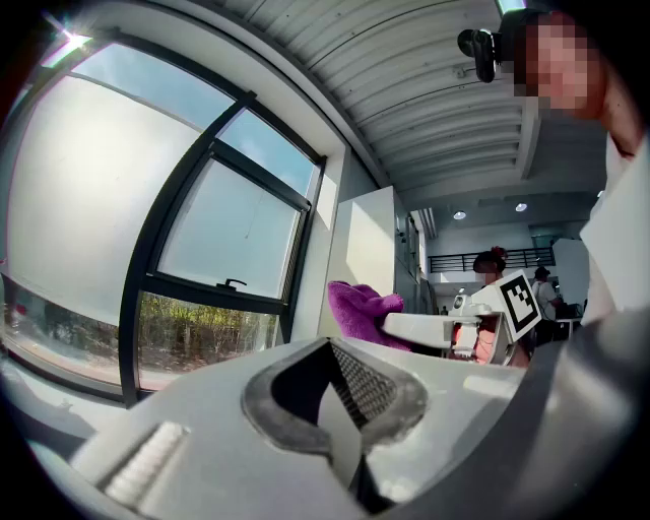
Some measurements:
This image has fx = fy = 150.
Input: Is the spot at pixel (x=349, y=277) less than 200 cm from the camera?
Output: yes
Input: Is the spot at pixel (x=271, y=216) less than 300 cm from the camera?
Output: yes
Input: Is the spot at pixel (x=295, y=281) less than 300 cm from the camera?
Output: yes
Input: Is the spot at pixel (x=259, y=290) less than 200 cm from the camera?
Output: yes
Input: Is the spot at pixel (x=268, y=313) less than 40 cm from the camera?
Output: no
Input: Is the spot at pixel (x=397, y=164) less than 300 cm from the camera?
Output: yes
